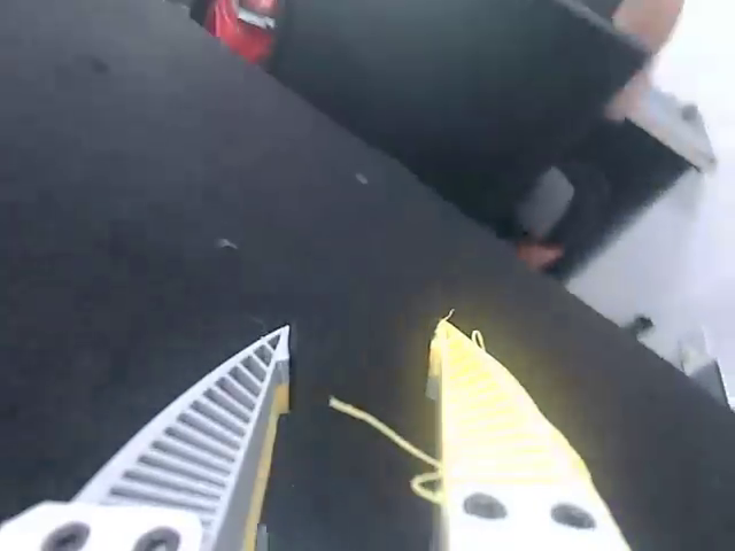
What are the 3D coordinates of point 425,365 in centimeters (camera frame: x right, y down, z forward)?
(4.4, 6.0, 31.9)

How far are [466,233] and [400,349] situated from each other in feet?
0.561

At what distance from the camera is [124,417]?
0.219m

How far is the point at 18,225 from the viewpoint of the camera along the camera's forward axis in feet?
0.872

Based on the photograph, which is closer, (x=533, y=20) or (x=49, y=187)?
(x=49, y=187)

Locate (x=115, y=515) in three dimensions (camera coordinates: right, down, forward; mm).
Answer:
(-32, 33, 70)

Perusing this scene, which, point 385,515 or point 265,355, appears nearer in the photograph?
point 265,355

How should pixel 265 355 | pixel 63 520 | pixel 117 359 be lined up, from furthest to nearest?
pixel 117 359, pixel 265 355, pixel 63 520

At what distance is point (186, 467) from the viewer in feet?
0.279

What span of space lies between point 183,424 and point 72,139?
297 mm

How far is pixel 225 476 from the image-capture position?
84mm

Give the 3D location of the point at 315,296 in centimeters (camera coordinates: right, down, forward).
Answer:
(-2.4, 1.8, 32.1)

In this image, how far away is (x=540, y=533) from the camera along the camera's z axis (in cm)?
7.1

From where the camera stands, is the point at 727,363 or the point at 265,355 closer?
the point at 265,355

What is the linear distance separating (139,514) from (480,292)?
0.353 m

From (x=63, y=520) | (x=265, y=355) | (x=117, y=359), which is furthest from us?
(x=117, y=359)

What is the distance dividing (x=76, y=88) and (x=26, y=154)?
0.088 meters

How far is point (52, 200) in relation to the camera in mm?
286

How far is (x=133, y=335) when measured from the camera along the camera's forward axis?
24.8cm

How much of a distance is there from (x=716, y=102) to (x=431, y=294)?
169.7cm

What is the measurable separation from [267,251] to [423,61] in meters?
0.401

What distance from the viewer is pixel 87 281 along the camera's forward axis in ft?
0.850

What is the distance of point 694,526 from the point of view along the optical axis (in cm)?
32.4
